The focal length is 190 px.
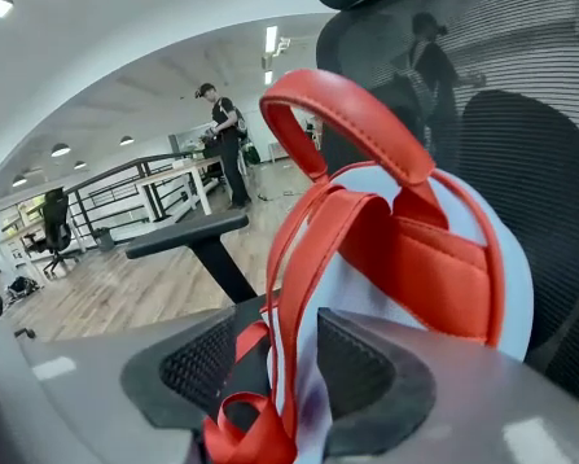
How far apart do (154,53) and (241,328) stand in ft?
9.089

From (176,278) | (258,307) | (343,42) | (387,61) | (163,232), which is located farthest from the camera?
(176,278)

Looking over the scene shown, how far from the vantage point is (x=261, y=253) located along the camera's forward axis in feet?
4.827

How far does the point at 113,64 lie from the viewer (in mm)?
1265

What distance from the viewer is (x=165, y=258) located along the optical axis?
64.37 inches

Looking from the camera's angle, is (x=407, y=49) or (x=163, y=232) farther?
(x=163, y=232)

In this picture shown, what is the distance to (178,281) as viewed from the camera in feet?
4.238

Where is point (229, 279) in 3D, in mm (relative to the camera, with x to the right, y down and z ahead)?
(-130, 106, 417)

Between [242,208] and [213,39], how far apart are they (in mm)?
2160

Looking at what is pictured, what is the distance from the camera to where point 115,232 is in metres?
2.308

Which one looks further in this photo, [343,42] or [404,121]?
[343,42]

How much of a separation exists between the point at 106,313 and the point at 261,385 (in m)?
1.492

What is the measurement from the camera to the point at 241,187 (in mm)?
2559

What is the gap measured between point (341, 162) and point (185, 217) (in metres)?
2.933

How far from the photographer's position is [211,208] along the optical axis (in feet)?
9.556

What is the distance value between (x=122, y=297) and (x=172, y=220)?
1.060 m

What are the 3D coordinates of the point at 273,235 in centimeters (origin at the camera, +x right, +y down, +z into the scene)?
(-13.4, 3.0, 170.1)

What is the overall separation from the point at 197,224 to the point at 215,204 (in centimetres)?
297.7

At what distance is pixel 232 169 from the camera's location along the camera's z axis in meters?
2.420

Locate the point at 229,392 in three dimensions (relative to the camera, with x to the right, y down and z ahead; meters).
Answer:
(-0.090, 0.261, 0.265)

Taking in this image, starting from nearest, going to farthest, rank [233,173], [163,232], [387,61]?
[387,61] < [163,232] < [233,173]

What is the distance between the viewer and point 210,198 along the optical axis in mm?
3516

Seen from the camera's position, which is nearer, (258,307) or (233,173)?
(258,307)
